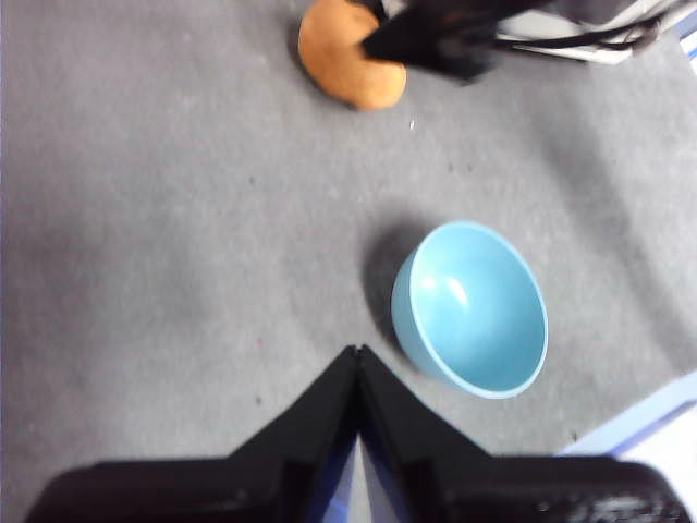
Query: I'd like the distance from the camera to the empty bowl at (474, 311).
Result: Relative to the camera, the empty bowl at (474, 311) sits at a depth of 38.4 centimeters.
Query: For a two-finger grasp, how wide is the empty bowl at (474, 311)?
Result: To fit around the empty bowl at (474, 311), the fingers should spread 11.6 centimeters.
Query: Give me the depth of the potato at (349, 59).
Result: The potato at (349, 59) sits 37.1 centimeters from the camera.
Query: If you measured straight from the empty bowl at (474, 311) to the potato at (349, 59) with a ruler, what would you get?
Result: The straight-line distance between the empty bowl at (474, 311) and the potato at (349, 59) is 21.3 centimeters.
